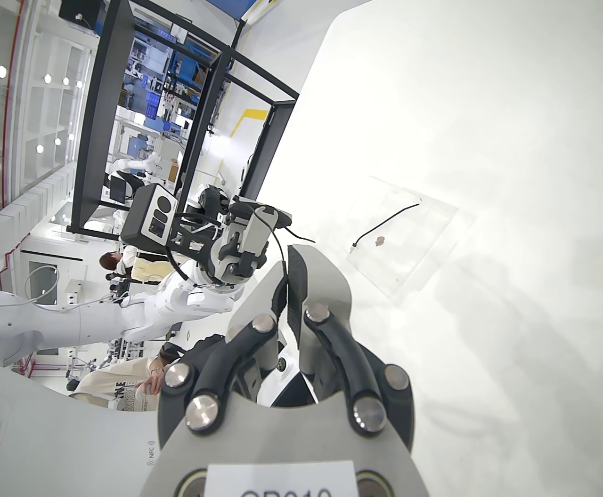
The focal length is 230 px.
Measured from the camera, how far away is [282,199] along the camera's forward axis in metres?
0.511

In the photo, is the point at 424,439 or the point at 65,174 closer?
the point at 424,439

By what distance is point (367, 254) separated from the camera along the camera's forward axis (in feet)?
1.000

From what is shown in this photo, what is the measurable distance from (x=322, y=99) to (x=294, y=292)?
0.494 m

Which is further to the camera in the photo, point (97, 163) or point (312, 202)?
point (97, 163)

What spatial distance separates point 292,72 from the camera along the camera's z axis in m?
1.998

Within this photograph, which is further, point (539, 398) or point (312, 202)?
point (312, 202)

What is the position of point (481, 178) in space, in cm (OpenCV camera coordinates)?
(18.0, -7.1, 21.1)

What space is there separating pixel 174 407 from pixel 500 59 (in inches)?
14.77

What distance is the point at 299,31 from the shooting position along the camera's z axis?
2.065 metres

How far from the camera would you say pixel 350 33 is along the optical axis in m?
0.428

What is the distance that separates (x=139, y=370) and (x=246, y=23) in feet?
17.439

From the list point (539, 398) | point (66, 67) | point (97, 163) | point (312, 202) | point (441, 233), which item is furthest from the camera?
point (66, 67)

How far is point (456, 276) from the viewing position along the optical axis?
215 millimetres

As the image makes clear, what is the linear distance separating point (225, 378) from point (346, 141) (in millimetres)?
398

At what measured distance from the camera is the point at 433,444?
200 mm

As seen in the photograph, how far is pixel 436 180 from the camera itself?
0.247 m

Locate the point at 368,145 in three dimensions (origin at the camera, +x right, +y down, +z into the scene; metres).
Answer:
(0.107, -0.160, 0.339)

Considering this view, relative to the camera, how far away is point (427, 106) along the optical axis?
27.0 centimetres

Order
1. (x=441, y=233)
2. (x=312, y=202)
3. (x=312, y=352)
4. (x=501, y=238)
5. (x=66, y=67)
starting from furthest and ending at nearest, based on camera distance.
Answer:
(x=66, y=67) → (x=312, y=202) → (x=441, y=233) → (x=501, y=238) → (x=312, y=352)

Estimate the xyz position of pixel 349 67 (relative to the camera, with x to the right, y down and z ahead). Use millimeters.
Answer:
(99, -351, 411)

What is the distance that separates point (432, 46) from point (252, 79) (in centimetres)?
330.6

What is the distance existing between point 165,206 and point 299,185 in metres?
0.279
